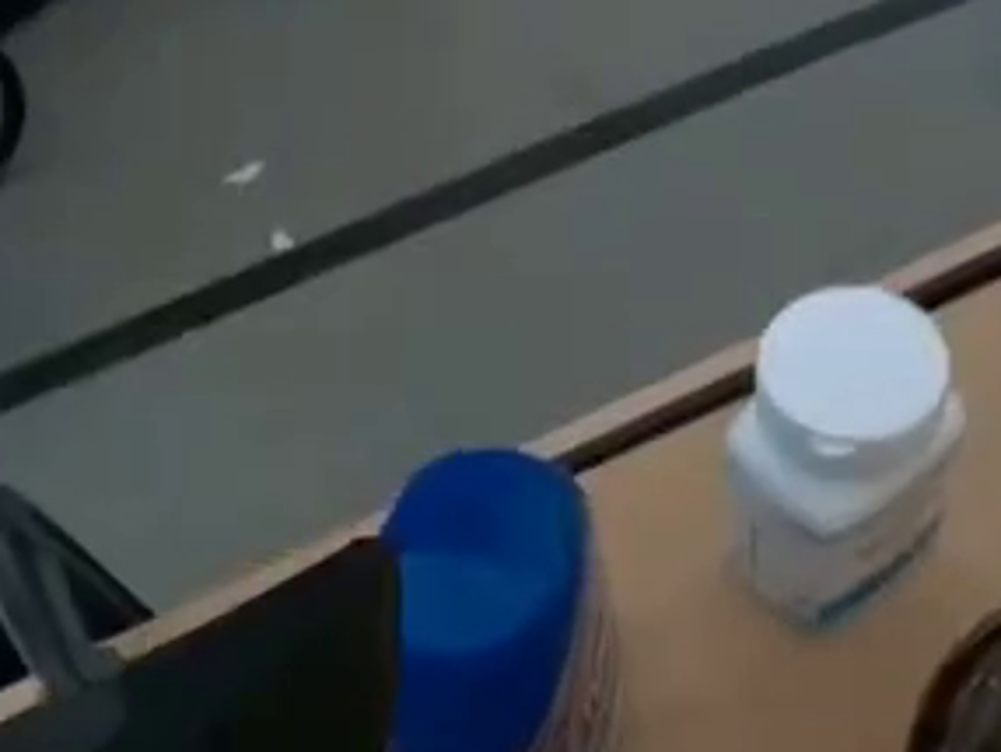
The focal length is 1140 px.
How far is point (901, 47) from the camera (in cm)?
176.1
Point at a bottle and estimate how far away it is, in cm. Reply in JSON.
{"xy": [852, 421], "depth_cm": 22.2}
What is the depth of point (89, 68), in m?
1.925
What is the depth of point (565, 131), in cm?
172.2
